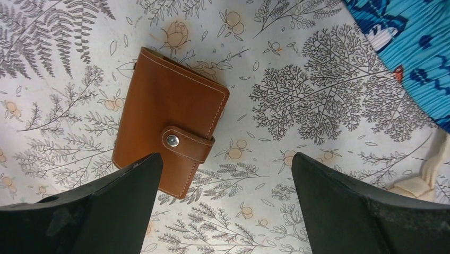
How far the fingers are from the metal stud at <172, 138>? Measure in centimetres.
4.9 cm in a straight line.

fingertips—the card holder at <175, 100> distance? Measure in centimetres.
The gap is 5.8 cm.

